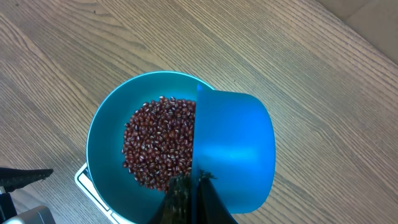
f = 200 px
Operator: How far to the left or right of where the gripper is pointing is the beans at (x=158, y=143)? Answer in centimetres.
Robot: left 5.1
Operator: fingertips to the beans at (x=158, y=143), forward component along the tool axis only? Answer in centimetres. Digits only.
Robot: 14.9
